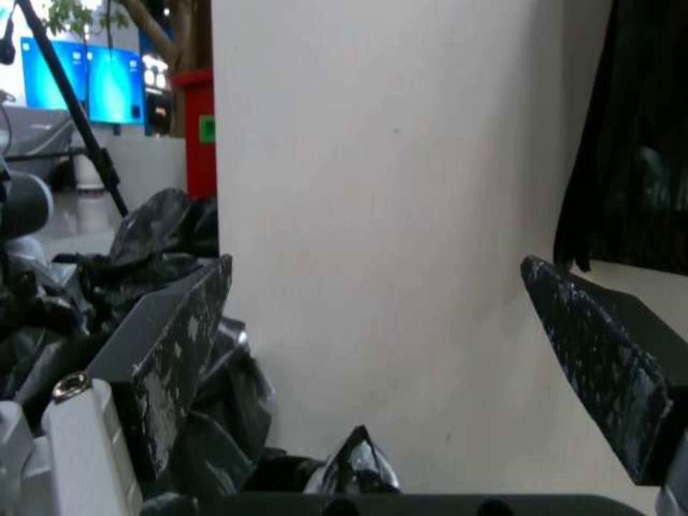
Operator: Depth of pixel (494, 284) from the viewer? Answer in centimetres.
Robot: 45.2cm
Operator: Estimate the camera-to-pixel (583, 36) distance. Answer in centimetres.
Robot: 38.7cm
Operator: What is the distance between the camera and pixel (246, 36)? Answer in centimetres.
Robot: 49.5cm
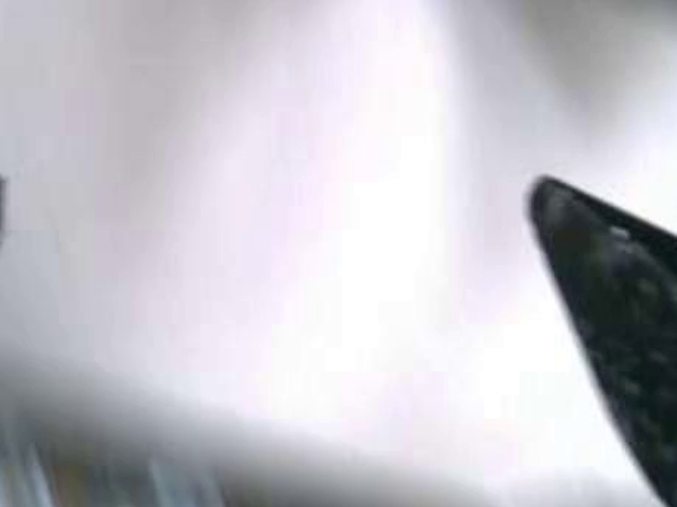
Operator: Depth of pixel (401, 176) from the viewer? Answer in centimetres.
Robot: 44.4cm
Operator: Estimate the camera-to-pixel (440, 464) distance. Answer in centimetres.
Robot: 56.5cm
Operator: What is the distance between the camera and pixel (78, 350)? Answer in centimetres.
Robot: 47.3cm
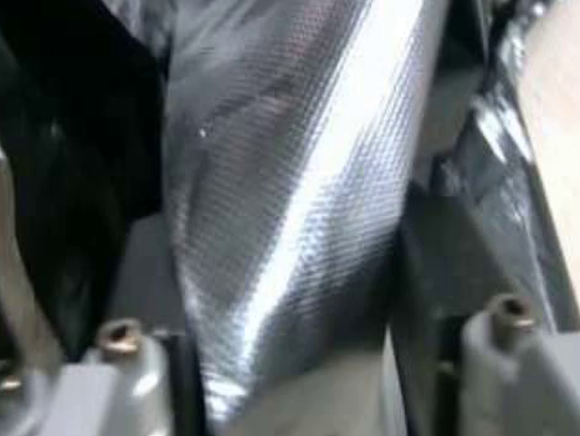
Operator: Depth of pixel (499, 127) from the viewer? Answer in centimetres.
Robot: 22.5cm
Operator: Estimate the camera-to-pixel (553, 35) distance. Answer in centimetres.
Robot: 27.5cm
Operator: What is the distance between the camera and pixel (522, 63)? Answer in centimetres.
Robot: 27.3cm
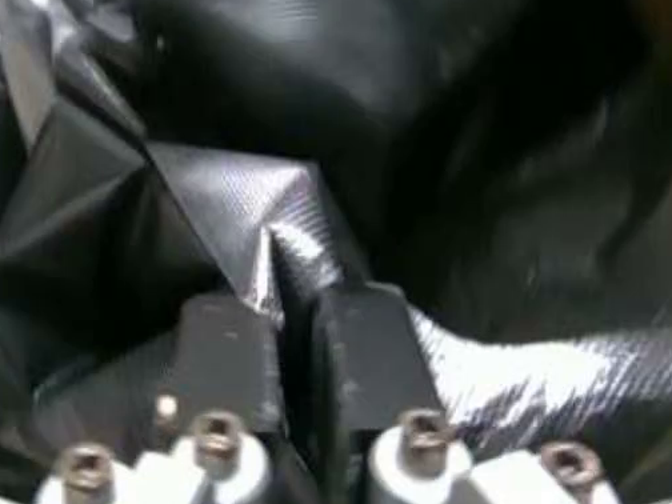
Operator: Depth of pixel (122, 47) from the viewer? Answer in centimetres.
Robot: 15.9cm
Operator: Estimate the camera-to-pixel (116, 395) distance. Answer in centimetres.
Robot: 14.4cm
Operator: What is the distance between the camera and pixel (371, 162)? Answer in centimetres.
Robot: 15.1cm
